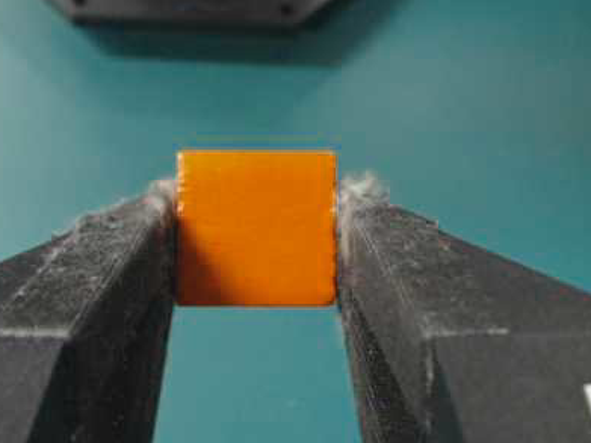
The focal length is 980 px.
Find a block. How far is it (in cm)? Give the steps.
Position in the image: (254, 226)
Edge pixels: (255, 150), (255, 306)
Size in pixels = 306 - 150 = 156 px
Actual size ≈ 2.5 cm
Distance = focal length × actual size / size in pixels = 980 × 2.5 / 156 = 15.7 cm
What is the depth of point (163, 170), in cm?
33.4
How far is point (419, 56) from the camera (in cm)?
36.7
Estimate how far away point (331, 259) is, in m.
0.157
